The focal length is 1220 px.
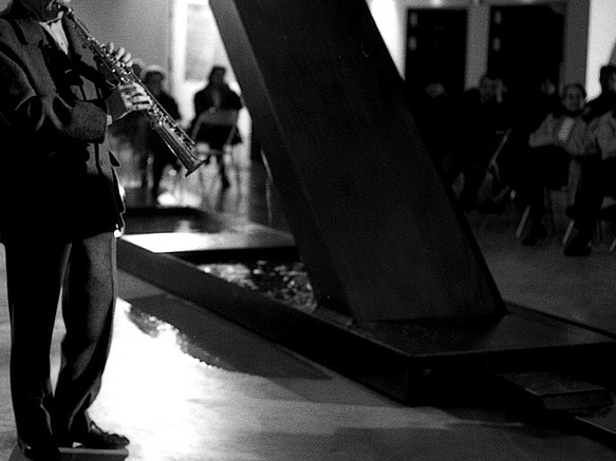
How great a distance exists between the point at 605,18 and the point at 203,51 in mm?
4409

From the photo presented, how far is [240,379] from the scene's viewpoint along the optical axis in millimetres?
4534

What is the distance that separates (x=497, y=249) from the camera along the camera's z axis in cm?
802

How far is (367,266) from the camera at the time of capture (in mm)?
4800

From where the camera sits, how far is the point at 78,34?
347 cm

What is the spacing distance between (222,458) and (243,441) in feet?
0.61

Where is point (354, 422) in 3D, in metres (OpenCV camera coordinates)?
(0.15, 0.63, 4.05)

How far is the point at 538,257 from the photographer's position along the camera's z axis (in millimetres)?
7736

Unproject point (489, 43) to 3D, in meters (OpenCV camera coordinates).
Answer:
(1.85, -1.91, 12.61)

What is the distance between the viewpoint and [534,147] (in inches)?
338

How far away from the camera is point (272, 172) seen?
491 cm

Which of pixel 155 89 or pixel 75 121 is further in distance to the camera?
pixel 155 89

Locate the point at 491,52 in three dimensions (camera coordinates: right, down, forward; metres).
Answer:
(1.87, -1.82, 12.60)

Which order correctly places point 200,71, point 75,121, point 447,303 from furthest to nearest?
point 200,71 > point 447,303 > point 75,121

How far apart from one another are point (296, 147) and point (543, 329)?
1180 millimetres

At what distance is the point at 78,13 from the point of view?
17.0ft

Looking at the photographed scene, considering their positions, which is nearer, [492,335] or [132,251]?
[492,335]

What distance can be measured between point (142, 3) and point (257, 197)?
5103 mm

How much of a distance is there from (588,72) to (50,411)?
8614 millimetres

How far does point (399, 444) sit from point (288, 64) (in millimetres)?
1763

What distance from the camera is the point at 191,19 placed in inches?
273

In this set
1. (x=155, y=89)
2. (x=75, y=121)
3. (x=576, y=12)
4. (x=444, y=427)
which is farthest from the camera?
(x=576, y=12)

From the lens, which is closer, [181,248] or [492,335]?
[492,335]
